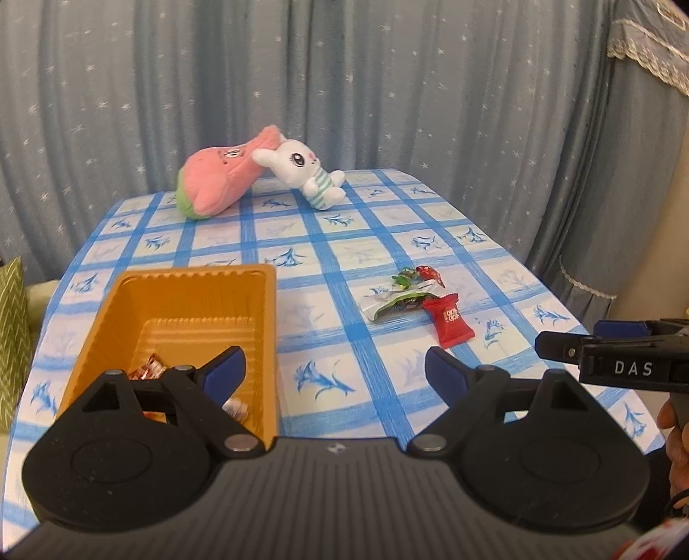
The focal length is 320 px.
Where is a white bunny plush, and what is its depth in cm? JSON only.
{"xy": [293, 162], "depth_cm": 56.2}
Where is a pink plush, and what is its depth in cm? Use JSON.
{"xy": [214, 178], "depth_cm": 54.5}
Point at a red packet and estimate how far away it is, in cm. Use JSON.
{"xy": [453, 331], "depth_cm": 37.2}
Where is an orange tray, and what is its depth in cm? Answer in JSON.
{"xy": [185, 315], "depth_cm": 38.6}
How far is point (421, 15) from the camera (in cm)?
66.5
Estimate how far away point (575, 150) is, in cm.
100.5
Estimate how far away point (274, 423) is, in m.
0.223
